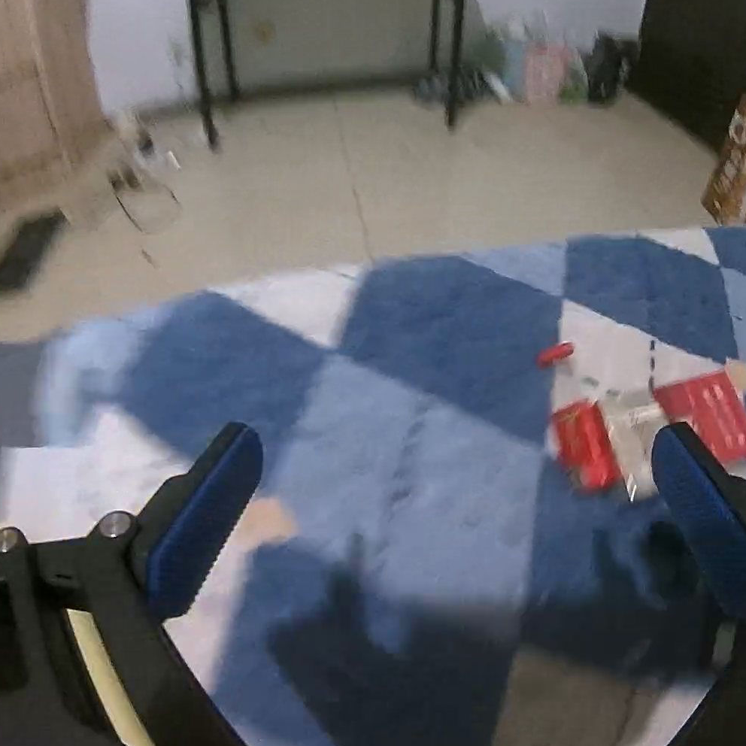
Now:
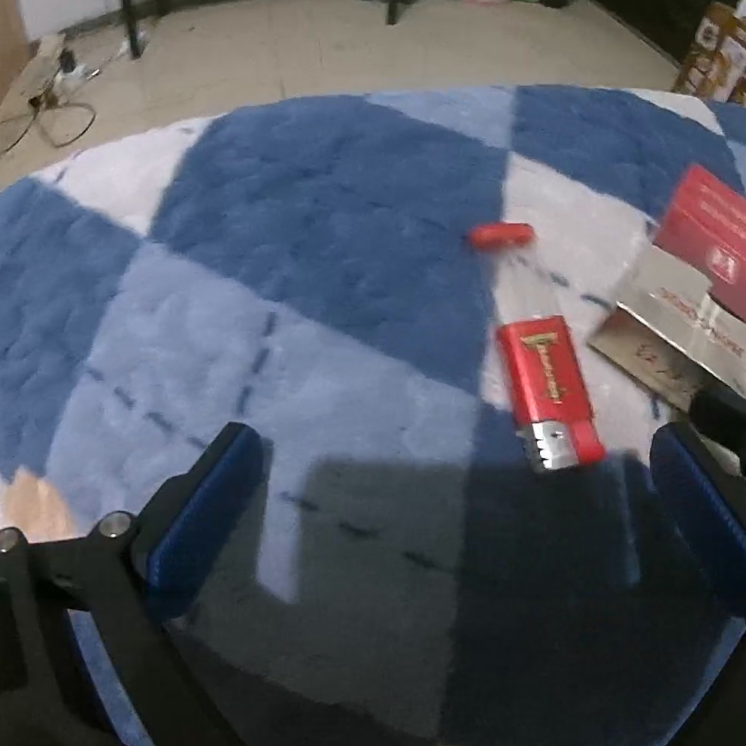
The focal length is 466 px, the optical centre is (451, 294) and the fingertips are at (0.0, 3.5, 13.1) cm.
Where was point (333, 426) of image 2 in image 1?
[464, 465]
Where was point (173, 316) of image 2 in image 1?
[359, 400]
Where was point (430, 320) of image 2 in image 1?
[516, 406]
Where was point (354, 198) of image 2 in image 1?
[467, 332]
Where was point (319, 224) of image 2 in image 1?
[448, 348]
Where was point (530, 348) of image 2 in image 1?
[573, 422]
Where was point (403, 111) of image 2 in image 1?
[492, 269]
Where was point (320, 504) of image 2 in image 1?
[458, 509]
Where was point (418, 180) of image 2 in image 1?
[505, 319]
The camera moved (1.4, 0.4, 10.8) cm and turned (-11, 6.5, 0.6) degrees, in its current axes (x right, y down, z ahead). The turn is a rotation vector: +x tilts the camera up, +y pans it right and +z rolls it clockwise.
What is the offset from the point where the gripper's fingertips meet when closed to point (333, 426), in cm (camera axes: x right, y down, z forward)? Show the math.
Match in image 1: (464, 465)
Lens distortion: too large to triangulate
Depth by eye ≈ 12.4 cm
Right of the camera ≈ -3.3 cm
Down from the camera ≈ 3.7 cm
Offset = (right, down, depth) − fingertips = (-3.3, 3.7, 12.4) − (0.0, 3.5, 13.1) = (-3.3, 0.2, -0.7) cm
Would closing now pinch that exact spot? maybe
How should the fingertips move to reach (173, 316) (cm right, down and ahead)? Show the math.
Match in image 1: (359, 400)
Lens distortion: too large to triangulate
Depth by eye ≈ 12.9 cm
Right of the camera ≈ -8.8 cm
Down from the camera ≈ 0.7 cm
Offset = (right, down, depth) − fingertips = (-8.8, 0.7, 12.9) − (0.0, 3.5, 13.1) = (-8.8, -2.8, -0.2) cm
Would closing now pinch that exact spot? no
